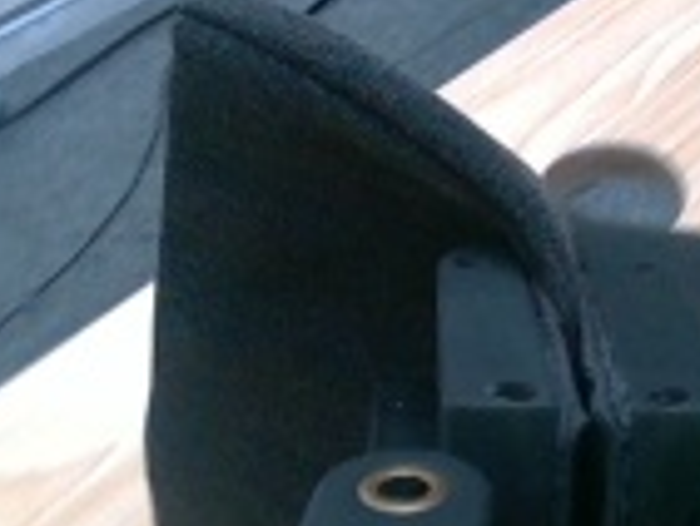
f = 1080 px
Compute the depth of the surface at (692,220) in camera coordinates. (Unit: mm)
approximately 351 mm
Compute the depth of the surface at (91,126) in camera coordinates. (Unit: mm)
approximately 1581 mm
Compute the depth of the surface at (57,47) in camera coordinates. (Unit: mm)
approximately 1726 mm
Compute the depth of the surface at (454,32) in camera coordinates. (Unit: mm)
approximately 1676 mm
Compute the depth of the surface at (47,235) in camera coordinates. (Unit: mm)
approximately 1442 mm
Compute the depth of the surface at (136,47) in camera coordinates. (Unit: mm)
approximately 1694 mm
